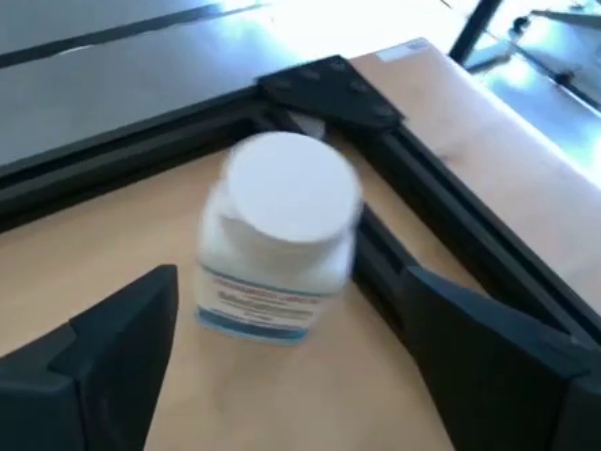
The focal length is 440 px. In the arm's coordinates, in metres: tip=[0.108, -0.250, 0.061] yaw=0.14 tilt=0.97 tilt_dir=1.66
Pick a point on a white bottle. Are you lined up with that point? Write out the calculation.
White bottle: at (276, 234)
Where the gripper would land if lowered straight down: (266, 370)
Gap right in the picture ≈ -0.005 m (as if seen from straight overhead; perspective puts the point's pixel right of the landing spot)
Gap up in the picture ≈ 0.013 m
Picture right, in the arm's axes = (cos(yaw), sin(yaw)) = (cos(0.14), sin(0.14)) = (0.990, 0.140)
Picture up, in the arm's axes = (-sin(yaw), cos(yaw)) = (-0.140, 0.990)
Move = gap right * picture right + gap up * picture up = -0.005 * (0.990, 0.140) + 0.013 * (-0.140, 0.990) = (-0.007, 0.012) m
New position = tip + move = (0.108, -0.250) + (-0.007, 0.012) = (0.101, -0.238) m
Length of the move = sqrt((-0.007)^2 + 0.012^2) = 0.014 m
Lined up (within 0.02 m)? 0.014 < 0.02, so yes
